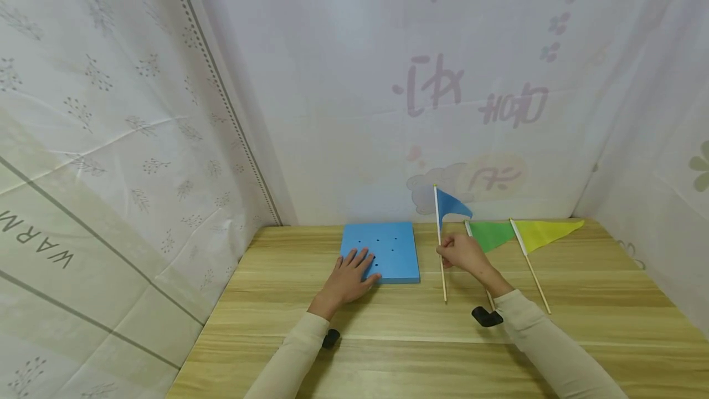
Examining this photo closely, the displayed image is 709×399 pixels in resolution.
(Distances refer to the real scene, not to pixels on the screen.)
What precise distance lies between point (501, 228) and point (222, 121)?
2.574 ft

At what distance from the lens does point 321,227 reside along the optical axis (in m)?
0.808

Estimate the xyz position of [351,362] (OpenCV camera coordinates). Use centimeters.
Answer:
(-2.2, 36.1, 51.5)

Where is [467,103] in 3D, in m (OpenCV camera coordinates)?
(0.223, -0.224, 0.545)

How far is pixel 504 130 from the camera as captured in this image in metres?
0.586

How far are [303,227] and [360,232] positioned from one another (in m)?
0.199

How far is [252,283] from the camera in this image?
0.667 meters

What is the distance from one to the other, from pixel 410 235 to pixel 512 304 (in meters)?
0.327

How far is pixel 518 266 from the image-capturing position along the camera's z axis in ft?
2.082

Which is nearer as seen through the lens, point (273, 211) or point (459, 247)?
point (459, 247)

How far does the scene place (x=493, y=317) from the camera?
46.0 centimetres

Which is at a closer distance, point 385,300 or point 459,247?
point 459,247

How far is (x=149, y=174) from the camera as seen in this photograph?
489 millimetres

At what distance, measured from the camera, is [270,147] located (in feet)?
2.036

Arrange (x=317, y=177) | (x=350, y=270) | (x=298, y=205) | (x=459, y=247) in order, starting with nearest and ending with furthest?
(x=459, y=247)
(x=350, y=270)
(x=317, y=177)
(x=298, y=205)

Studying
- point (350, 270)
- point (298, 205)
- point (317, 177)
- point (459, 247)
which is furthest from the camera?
point (298, 205)

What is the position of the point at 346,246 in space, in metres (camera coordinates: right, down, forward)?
(-0.042, 0.143, 0.703)

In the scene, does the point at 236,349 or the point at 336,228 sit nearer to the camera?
the point at 236,349

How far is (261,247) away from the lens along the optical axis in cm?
77.3

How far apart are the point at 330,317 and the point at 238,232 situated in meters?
0.383

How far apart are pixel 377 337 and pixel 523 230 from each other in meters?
0.504

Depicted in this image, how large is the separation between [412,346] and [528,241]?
43.0 centimetres

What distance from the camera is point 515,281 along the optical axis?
0.602m
